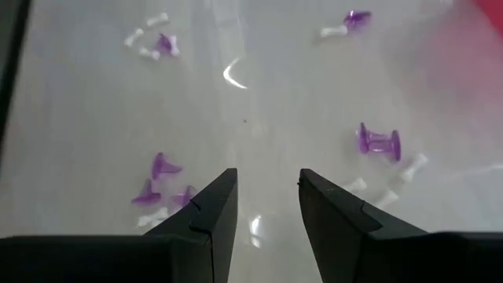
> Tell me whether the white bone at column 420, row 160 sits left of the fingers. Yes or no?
No.
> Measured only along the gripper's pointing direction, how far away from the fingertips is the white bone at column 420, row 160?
Around 7.4 cm to go.
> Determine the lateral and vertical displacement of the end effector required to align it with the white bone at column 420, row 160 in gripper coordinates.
Go 11.4 cm to the right and 2.4 cm down.
